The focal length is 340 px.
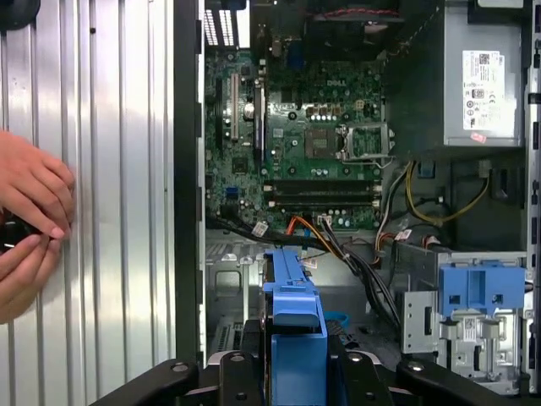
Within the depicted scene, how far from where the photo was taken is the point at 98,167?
0.468m

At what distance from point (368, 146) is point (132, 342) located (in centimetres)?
43.3

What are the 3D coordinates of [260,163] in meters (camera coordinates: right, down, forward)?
(-0.011, -0.059, 0.458)

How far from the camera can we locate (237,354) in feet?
0.374

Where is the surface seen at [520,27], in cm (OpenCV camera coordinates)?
(24.8, -17.6, 32.7)

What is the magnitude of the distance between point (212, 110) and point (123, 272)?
260 millimetres

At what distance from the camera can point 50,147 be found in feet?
1.522

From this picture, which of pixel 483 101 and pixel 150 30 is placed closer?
pixel 483 101

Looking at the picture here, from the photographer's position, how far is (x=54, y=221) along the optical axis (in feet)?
1.430

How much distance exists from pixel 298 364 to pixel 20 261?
1.383 ft

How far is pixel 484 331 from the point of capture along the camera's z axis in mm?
325

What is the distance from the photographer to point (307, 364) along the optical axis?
125 mm

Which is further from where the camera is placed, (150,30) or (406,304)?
(150,30)

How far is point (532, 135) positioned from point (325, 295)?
0.311m

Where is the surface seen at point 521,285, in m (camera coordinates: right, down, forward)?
(0.246, 0.076, 0.321)

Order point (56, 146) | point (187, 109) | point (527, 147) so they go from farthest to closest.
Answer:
point (56, 146), point (527, 147), point (187, 109)

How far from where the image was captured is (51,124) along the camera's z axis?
46.4cm

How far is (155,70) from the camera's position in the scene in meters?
0.469

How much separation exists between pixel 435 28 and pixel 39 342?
0.632 m

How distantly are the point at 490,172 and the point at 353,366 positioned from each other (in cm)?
31.5

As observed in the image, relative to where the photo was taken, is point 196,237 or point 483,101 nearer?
point 196,237

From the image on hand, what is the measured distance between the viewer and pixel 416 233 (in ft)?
1.519

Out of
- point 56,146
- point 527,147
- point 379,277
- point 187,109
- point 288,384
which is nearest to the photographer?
point 288,384
